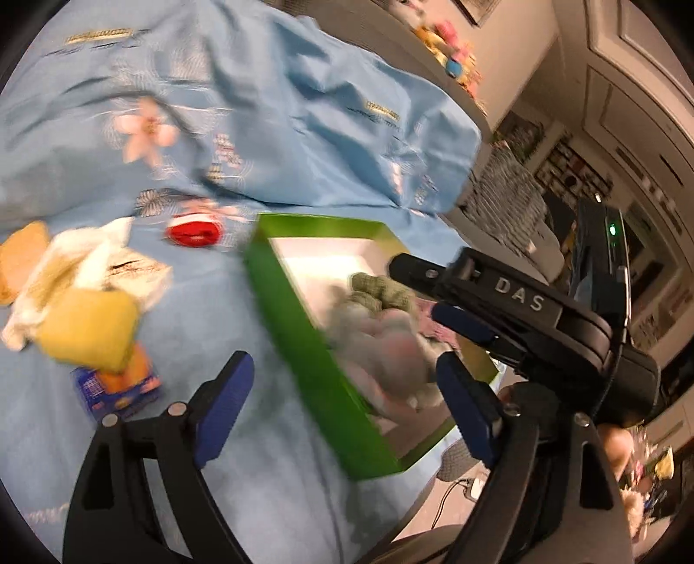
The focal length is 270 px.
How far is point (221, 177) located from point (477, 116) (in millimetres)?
1335

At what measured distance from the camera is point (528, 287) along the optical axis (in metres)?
0.092

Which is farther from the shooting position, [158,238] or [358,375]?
[158,238]

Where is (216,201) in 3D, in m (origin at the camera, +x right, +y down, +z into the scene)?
(-0.202, -0.126, 0.362)

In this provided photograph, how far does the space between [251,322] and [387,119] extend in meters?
0.447

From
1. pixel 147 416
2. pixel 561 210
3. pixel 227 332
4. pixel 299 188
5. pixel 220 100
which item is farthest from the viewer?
pixel 561 210

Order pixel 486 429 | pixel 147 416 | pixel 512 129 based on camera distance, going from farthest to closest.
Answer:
1. pixel 512 129
2. pixel 147 416
3. pixel 486 429

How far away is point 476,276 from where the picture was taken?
10.7cm

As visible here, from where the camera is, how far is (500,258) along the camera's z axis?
2.976ft

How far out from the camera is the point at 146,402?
14.9cm

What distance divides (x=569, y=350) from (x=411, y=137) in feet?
1.949

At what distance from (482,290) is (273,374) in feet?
0.639

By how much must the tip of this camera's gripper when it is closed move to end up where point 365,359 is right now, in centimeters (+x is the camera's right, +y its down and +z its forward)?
(1.4, 2.4, 7.2)

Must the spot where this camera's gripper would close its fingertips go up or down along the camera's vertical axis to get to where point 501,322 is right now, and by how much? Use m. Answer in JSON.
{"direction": "up", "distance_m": 0.018}

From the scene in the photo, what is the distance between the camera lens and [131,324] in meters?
0.155

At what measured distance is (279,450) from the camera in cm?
18.1

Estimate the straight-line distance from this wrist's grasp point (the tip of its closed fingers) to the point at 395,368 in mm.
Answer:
81

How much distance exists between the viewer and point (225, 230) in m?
0.313

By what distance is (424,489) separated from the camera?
208mm

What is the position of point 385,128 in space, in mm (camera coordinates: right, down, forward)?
(76, -308, 461)

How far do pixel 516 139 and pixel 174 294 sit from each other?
4.802 m

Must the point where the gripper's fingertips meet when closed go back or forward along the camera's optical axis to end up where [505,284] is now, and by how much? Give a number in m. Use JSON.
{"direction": "back", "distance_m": 0.032}

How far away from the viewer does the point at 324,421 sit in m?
0.204

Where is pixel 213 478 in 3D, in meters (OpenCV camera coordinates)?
(-0.101, 0.146, 0.140)

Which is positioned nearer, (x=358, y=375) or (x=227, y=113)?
(x=358, y=375)

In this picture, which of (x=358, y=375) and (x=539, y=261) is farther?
(x=539, y=261)

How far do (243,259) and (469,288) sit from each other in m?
0.267
